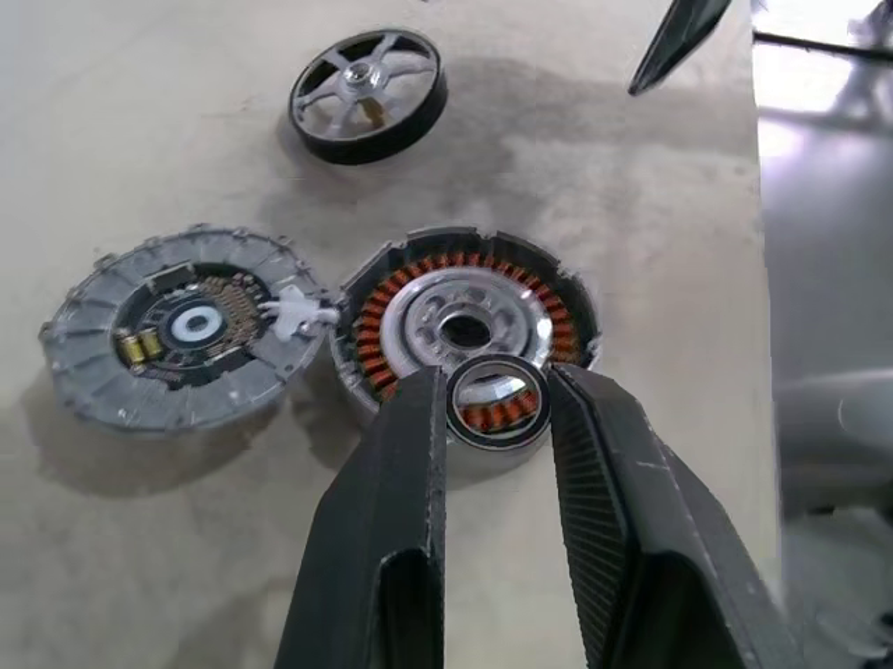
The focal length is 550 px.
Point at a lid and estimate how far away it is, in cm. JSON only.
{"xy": [180, 328], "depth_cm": 19.1}
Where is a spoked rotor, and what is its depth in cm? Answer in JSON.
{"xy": [367, 95], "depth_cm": 27.7}
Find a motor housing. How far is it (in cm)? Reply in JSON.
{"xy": [465, 328], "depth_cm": 19.9}
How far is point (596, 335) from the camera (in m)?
0.193
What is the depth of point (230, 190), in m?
0.278
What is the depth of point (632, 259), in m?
0.254
